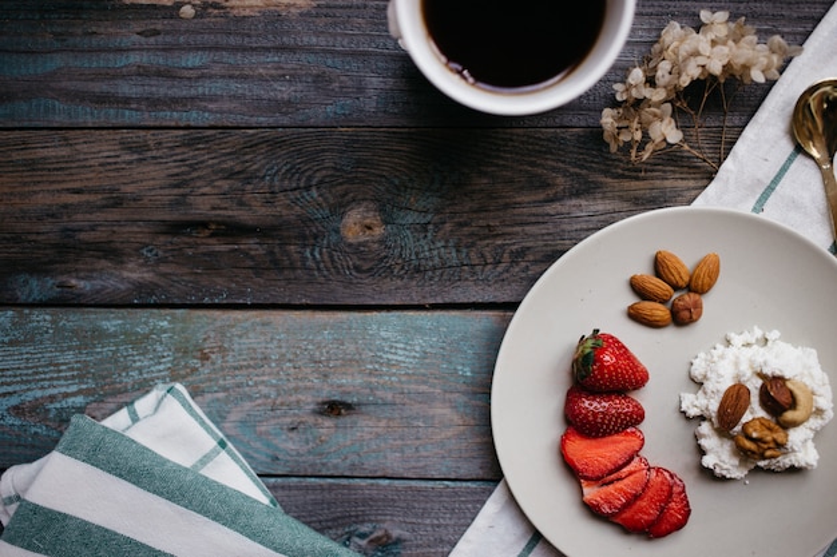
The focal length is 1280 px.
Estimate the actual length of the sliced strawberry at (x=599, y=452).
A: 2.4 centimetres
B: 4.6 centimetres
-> B
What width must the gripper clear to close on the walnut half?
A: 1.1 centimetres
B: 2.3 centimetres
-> B
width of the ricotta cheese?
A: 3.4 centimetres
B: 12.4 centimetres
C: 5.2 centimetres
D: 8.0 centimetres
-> D
